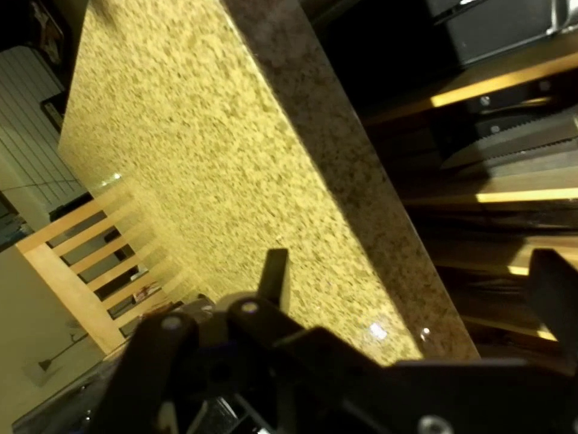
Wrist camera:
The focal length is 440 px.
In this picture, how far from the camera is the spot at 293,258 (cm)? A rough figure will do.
About 30 centimetres.
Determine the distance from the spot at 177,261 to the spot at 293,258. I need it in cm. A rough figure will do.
About 34 centimetres.
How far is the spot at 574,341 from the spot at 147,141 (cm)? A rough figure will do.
About 35 centimetres.
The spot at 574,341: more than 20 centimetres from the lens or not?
No.
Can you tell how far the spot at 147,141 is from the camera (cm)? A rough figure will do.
About 39 centimetres.
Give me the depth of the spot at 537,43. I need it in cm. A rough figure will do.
About 23 centimetres.
